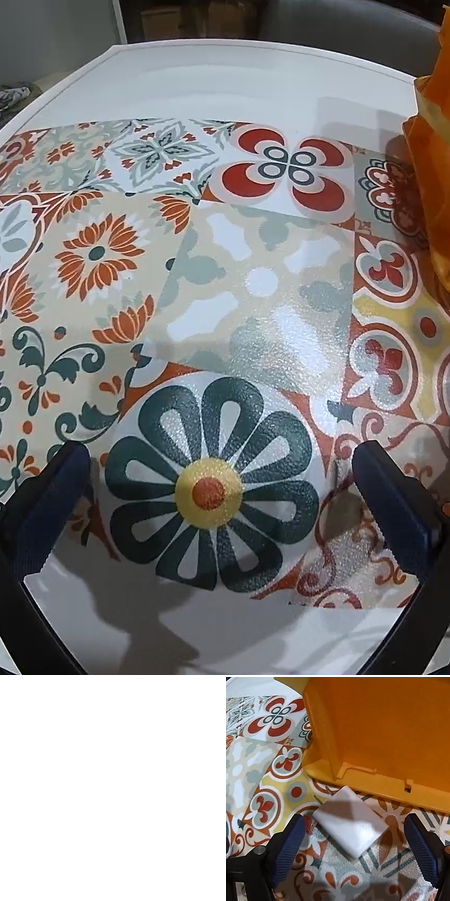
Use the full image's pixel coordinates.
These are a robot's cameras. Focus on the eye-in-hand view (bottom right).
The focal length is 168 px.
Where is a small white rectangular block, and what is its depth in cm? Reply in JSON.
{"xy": [354, 825], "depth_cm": 11.4}
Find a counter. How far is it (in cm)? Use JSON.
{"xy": [264, 679], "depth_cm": 29.8}
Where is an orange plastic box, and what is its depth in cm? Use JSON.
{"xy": [433, 727], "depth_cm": 7.5}
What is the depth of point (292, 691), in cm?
25.3
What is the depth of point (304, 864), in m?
0.12
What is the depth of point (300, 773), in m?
0.16
